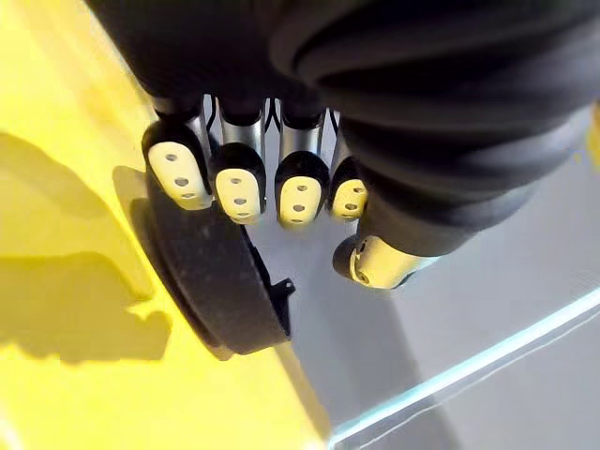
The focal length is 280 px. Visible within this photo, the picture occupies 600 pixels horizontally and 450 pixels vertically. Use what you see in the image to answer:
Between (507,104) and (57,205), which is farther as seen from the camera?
(57,205)

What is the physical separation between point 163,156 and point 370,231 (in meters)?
0.070

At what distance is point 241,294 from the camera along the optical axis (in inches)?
5.57

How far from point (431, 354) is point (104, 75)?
0.897 metres

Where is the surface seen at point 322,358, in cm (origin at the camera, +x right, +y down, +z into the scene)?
(5.0, 33.7, 76.8)

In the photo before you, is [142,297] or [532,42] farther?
[142,297]

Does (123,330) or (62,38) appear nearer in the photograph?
(123,330)

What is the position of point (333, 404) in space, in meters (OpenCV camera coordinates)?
(0.079, 0.462, 0.767)

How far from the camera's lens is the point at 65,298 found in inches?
3.67

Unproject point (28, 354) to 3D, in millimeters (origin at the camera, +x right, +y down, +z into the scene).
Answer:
(-75, 33, 76)

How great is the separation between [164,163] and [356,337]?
774mm

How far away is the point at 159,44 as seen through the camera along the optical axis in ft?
0.206

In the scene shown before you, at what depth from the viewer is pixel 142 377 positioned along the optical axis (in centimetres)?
10.7

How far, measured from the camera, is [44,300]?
0.087 meters

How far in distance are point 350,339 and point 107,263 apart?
0.745 meters

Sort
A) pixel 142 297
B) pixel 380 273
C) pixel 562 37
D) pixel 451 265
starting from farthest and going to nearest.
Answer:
1. pixel 451 265
2. pixel 142 297
3. pixel 380 273
4. pixel 562 37

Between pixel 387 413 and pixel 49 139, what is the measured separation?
917 millimetres

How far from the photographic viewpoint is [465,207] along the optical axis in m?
0.062

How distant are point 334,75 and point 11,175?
0.114 m

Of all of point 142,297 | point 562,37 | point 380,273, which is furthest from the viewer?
point 142,297

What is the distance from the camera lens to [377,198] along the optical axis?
0.072 metres

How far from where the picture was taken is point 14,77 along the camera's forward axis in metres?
0.114

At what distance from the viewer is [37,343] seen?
8.0 centimetres
